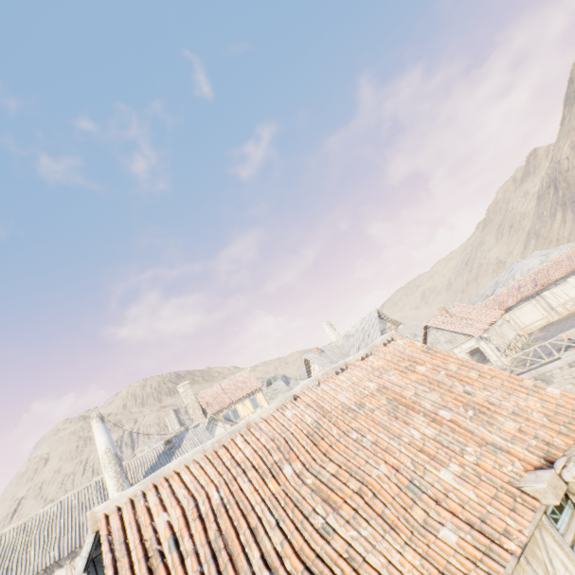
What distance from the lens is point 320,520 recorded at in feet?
13.9

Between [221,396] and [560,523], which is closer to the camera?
[560,523]

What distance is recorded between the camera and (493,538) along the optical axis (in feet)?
12.6

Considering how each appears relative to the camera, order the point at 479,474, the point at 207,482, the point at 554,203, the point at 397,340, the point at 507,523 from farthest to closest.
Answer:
the point at 554,203
the point at 397,340
the point at 207,482
the point at 479,474
the point at 507,523

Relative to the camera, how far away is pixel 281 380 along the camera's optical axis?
78202 millimetres

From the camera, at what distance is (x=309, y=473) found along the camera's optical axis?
4956mm

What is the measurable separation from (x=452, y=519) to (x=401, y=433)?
60.2 inches

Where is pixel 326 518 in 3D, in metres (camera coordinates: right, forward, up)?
(0.55, 4.29, -3.32)

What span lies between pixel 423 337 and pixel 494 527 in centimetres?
2491

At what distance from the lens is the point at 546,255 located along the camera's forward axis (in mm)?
42523

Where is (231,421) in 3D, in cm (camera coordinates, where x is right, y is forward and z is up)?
(-610, 3266, -1463)

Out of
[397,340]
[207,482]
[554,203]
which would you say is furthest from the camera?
[554,203]

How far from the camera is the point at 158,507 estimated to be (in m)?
4.74

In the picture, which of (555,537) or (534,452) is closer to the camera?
(555,537)

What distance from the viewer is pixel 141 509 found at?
4780mm

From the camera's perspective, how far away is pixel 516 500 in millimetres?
4151

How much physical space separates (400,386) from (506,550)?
3.24 m

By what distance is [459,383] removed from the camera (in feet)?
21.5

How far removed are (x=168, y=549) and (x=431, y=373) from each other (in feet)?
19.7

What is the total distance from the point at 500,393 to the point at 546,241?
8056 centimetres

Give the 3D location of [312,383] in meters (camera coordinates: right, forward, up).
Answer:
(0.58, 7.18, -2.30)

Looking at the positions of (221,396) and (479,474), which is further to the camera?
(221,396)

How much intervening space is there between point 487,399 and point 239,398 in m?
31.2
